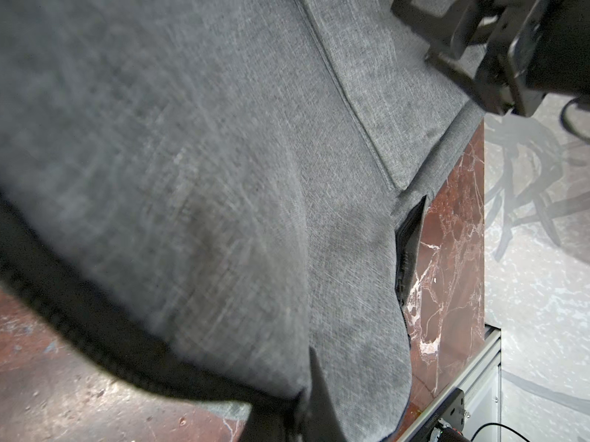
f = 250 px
What's the 3D distance the spot at (x=456, y=107) to the spot at (x=59, y=348) in millimeters? Just the number. 341
Would you say the spot at (x=456, y=107) sits under 400 mm away from the camera? Return a boolean. true
Is the spot at (x=438, y=173) located more distant from the camera compared to the spot at (x=345, y=120)? Return a boolean. true
Quick one: depth of the spot at (x=377, y=230) in millimeters? Just the number. 179
how much further is the spot at (x=487, y=250) than the spot at (x=59, y=348) from the cam
Give it in millimeters. Just the number. 429
What's the straight distance from the spot at (x=438, y=173) over to the spot at (x=487, y=250) in millimeters? Just the number. 461
The spot at (x=519, y=358) — depth in millimeters? Just the number. 545
If I drew a straight line from the spot at (x=345, y=120) to the spot at (x=377, y=230), how long would it be in millimeters? Just the number. 75
